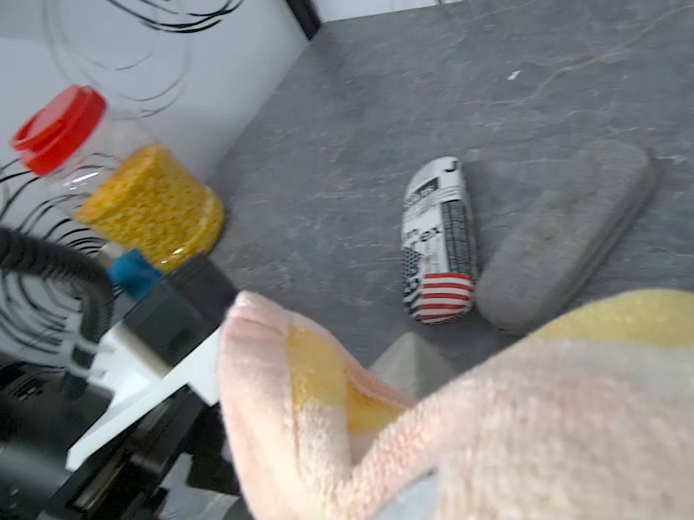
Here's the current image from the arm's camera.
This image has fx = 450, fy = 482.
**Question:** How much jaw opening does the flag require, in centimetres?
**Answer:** Around 6.5 centimeters across.

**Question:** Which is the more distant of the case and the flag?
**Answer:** That's the flag.

